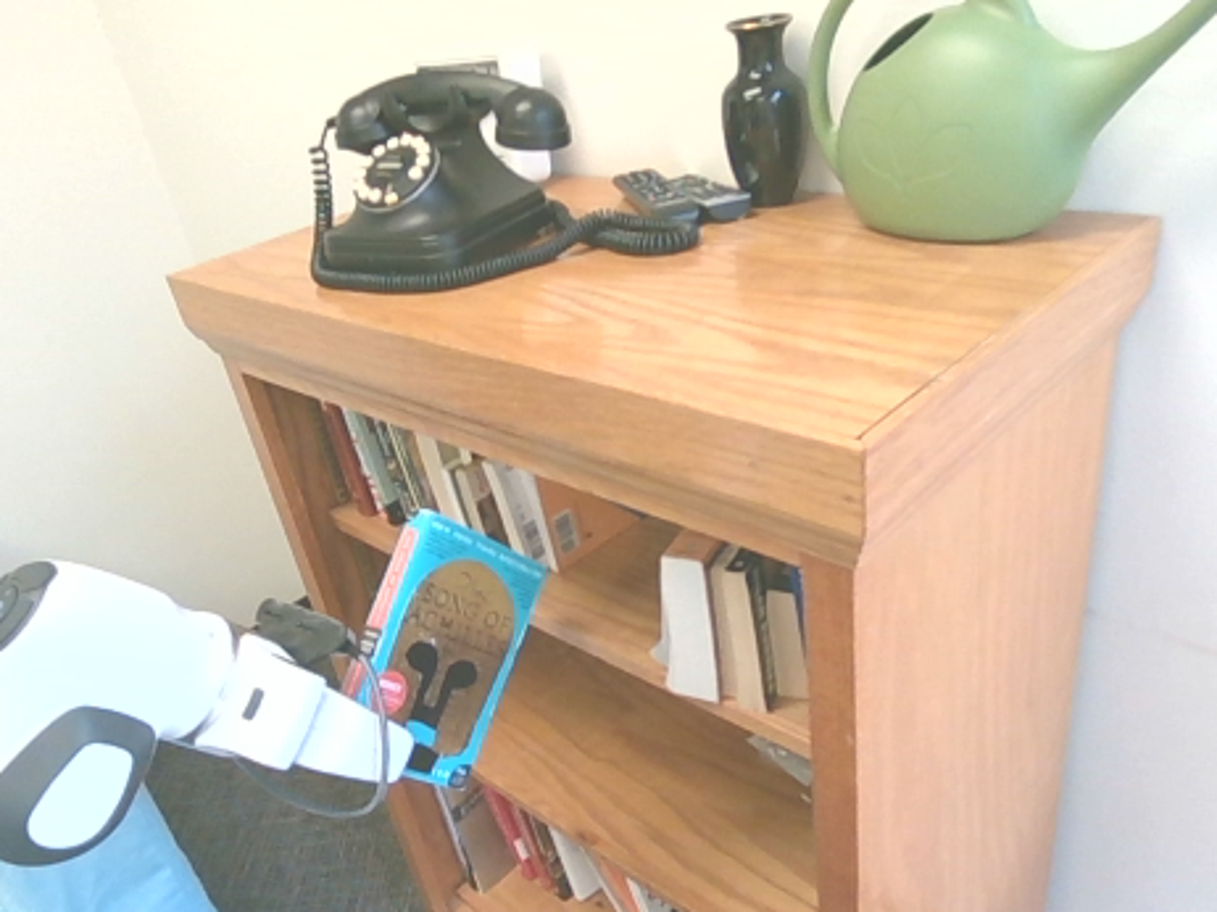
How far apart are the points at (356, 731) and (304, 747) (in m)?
0.034
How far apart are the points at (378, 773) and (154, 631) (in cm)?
17.0
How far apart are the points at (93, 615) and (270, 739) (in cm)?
12.9
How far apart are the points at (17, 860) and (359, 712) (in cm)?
20.9
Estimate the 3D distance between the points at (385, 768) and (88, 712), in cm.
18.7
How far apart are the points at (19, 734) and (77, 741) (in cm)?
3.2
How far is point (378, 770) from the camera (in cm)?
68.2
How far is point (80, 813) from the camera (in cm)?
59.8
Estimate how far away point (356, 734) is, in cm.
66.8
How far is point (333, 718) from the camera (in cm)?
66.2
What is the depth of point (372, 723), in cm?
67.5
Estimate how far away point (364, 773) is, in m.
0.675
